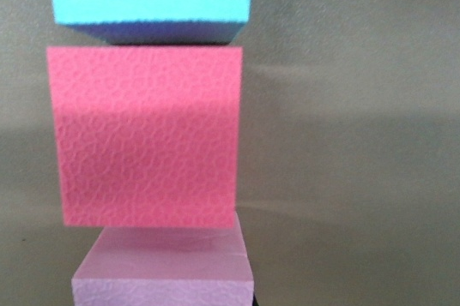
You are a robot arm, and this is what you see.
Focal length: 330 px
How wide is the pink block at (146, 116), so I know how far to open the claw? (in mm)

55 mm

